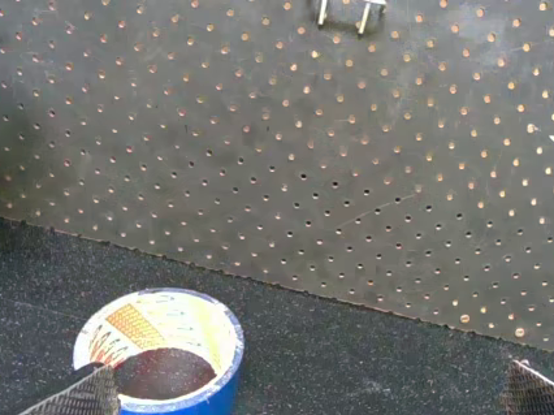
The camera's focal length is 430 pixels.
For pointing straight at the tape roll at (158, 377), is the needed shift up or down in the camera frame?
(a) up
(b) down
b

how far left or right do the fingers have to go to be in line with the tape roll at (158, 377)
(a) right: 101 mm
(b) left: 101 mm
b

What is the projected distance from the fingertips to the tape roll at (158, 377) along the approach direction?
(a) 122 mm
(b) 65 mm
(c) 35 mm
a

